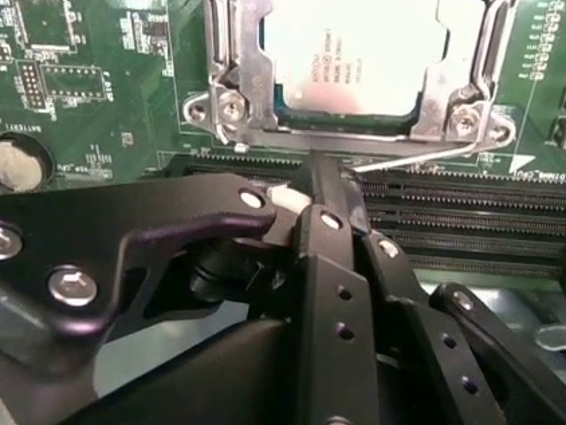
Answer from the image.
1. From where the camera sits, does the metal-framed socket seen at (225, 43) lie nearer than pixel (349, 331)?
no
2. distance from camera to the green motherboard seen at (65, 70)? Answer in centimeters.
The estimated depth of the green motherboard seen at (65, 70) from the camera is 17.0 cm.
3. What's the as-the-crow-flies distance from pixel (142, 47) to the green motherboard seen at (65, 70)? Answer in centimeters.
The estimated distance from the green motherboard seen at (65, 70) to pixel (142, 47) is 2.8 cm.
